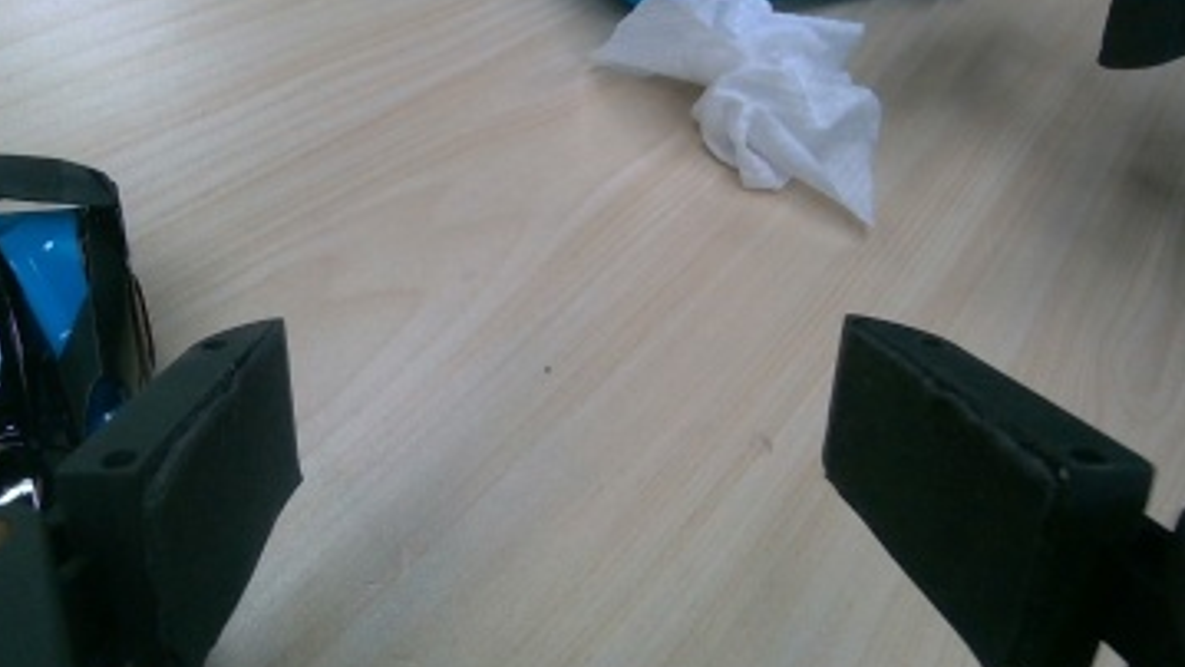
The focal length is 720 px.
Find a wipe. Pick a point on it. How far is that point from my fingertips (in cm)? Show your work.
Where the fingertips would meet: pixel (553, 361), depth ≈ 11.4 cm
Wipe: pixel (787, 113), depth ≈ 22.0 cm
Ahead = object depth - fingertip depth = 22.0 - 11.4 = 10.6 cm
Right of the fingertips ≈ 8.1 cm
Down from the fingertips ≈ -6.9 cm
Distance = sqrt(ahead^2 + right^2 + down^2) = sqrt(10.6^2 + 8.1^2 + (-6.9)^2) = 15.0 cm
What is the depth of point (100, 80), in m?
0.199
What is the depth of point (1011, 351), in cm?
21.8
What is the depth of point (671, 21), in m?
0.220
